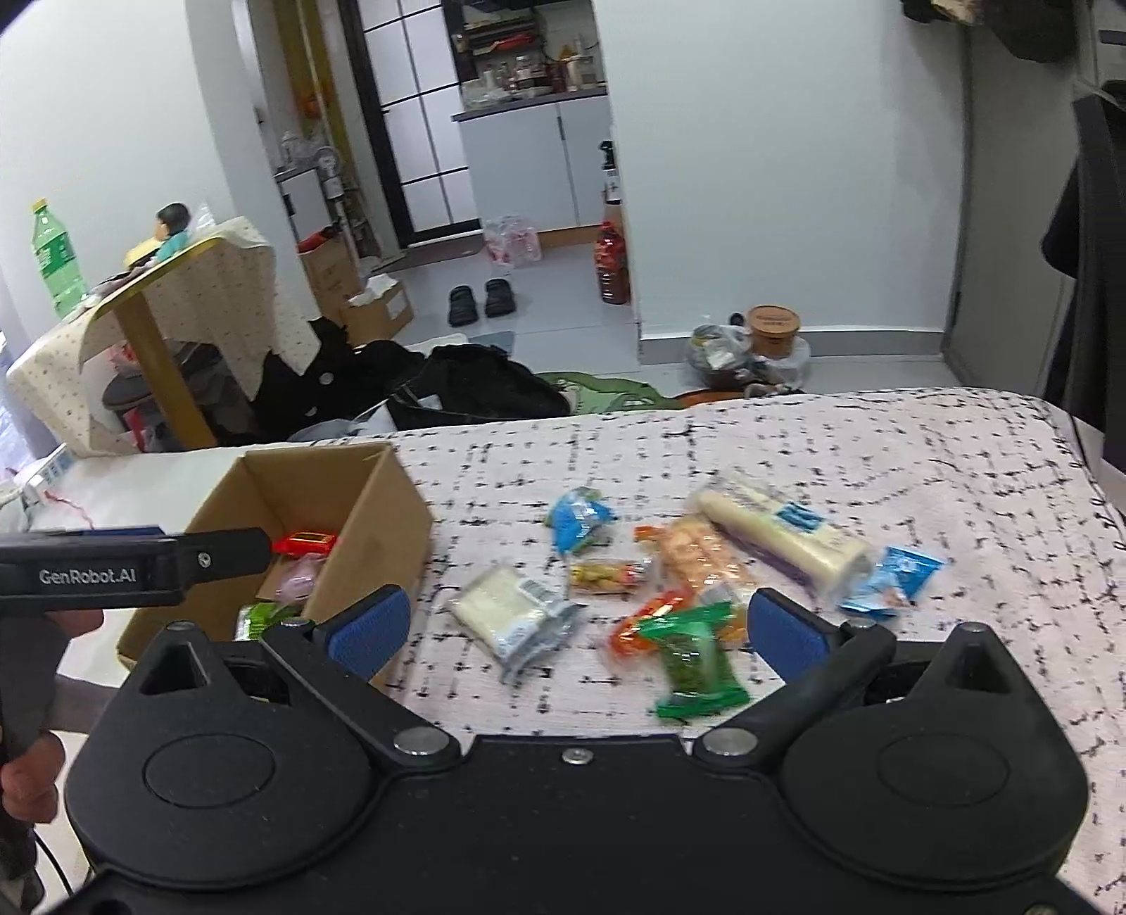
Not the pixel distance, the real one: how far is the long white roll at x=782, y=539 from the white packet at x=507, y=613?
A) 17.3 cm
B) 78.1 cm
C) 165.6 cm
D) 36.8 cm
A

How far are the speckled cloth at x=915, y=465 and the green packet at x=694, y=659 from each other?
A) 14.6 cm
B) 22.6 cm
B

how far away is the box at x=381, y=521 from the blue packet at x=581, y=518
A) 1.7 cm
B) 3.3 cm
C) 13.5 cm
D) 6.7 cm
C

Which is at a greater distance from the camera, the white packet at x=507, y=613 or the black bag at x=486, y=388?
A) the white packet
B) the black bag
B

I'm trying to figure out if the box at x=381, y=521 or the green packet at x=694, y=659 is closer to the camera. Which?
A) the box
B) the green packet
B

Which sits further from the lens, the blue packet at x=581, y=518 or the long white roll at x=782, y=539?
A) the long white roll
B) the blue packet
B

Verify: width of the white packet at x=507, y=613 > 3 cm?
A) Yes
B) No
A

